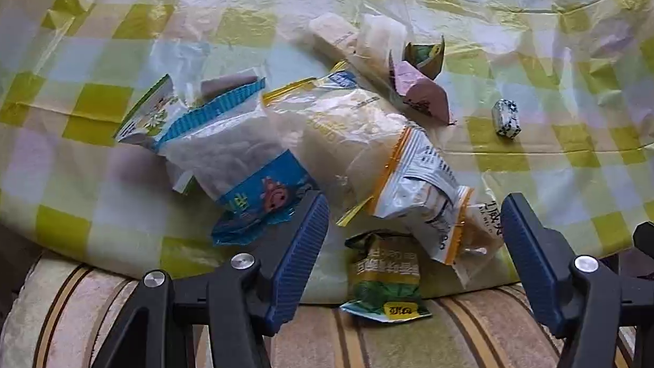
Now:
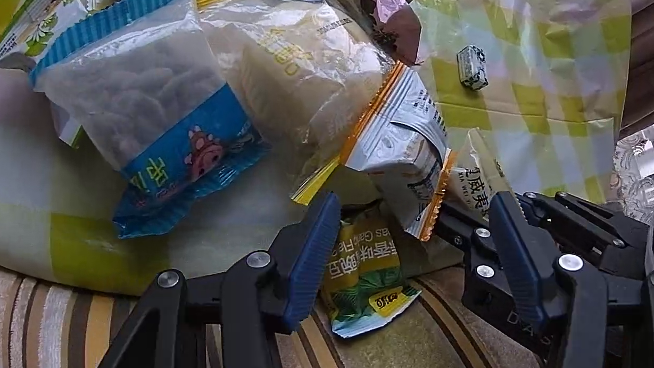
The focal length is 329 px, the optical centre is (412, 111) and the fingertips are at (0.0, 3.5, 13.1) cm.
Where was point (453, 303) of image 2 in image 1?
[479, 318]
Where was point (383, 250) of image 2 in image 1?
[407, 269]
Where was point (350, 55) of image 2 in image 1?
[375, 123]
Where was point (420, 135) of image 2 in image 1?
[427, 183]
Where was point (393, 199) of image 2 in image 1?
[418, 234]
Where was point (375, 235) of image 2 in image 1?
[404, 257]
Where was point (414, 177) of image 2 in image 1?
[428, 216]
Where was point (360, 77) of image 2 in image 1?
[383, 138]
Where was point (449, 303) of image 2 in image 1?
[476, 318]
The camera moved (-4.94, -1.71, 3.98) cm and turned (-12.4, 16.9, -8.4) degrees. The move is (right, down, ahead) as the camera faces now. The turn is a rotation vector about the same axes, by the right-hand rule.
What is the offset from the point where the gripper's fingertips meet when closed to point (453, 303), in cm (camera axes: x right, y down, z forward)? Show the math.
Same point in image 1: (479, 318)
Lens distortion: noticeable, but triangulation still works here
Without the rotation = (479, 318) rotated by (12.4, -16.9, 8.4) degrees = (356, 229)
Parallax in x = 356 - 453 = -97 px
Pixels from centre = 356 - 412 = -56 px
Depth = (focal length * move right - pixels from centre * move ahead) / parallax = (329 * (-4.94) - (-56) * 3.98) / (-97) = (-1625.26 - (-222.88)) / (-97) = -1402.38 / (-97) = 14.5 cm
Right of the camera ≈ 2.0 cm
Down from the camera ≈ 9.6 cm
From the fingertips = (right, down, depth) - fingertips = (2.0, 9.6, 14.5) - (0.0, 3.5, 13.1) = (2.0, 6.1, 1.4) cm
If I closed now, would that point be between the fingertips? no
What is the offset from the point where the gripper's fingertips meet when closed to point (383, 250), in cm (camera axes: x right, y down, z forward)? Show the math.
Same point in image 1: (407, 269)
Lens distortion: noticeable, but triangulation still works here
Without the rotation = (407, 269) rotated by (12.4, -16.9, 8.4) degrees = (293, 185)
Parallax in x = 293 - 383 = -90 px
Pixels from centre = 293 - 412 = -119 px
Depth = (focal length * move right - pixels from centre * move ahead) / parallax = (329 * (-4.94) - (-119) * 3.98) / (-90) = (-1625.26 - (-473.62)) / (-90) = -1151.64 / (-90) = 12.8 cm
Right of the camera ≈ -1.2 cm
Down from the camera ≈ 5.8 cm
From the fingertips = (right, down, depth) - fingertips = (-1.2, 5.8, 12.8) - (0.0, 3.5, 13.1) = (-1.2, 2.3, -0.3) cm
If I closed now, would that point be between the fingertips? no
